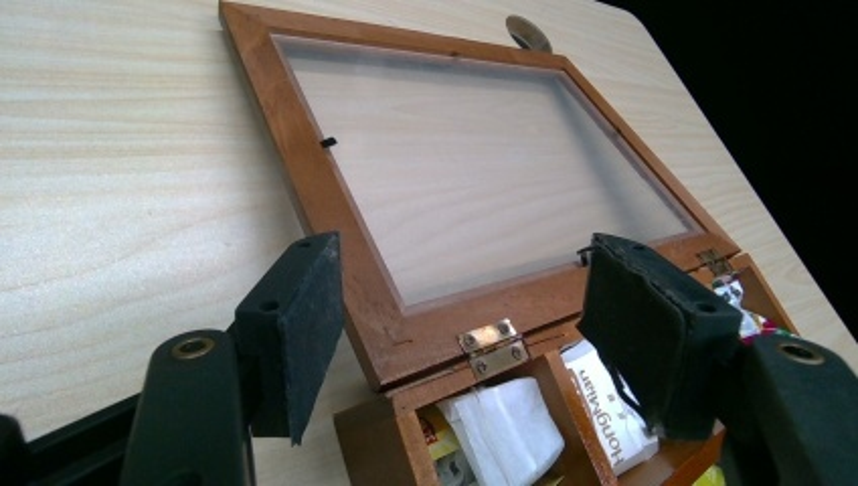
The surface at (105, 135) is 0 millimetres above the table.
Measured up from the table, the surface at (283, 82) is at 24 millimetres.
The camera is 167 millimetres above the table.
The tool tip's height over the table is 81 millimetres.
